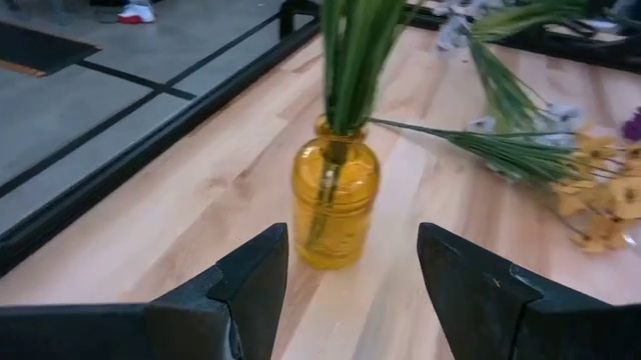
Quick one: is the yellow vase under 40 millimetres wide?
No

